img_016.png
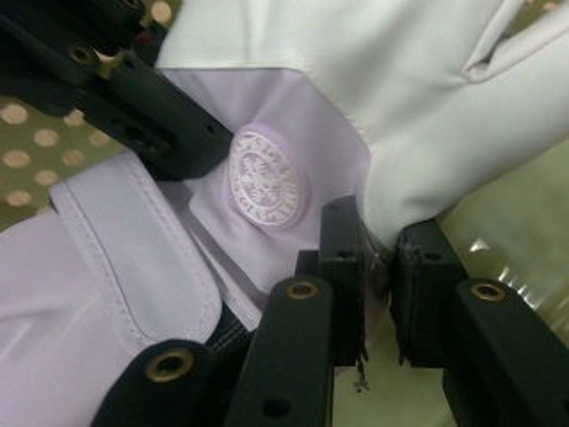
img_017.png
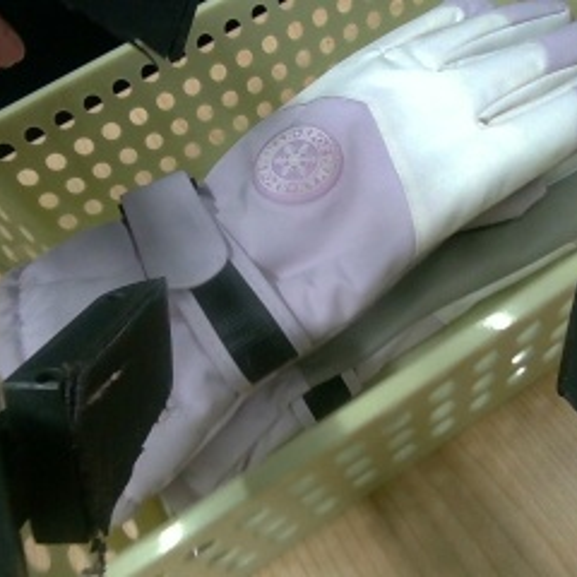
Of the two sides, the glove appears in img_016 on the right.
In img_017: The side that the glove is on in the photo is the right.
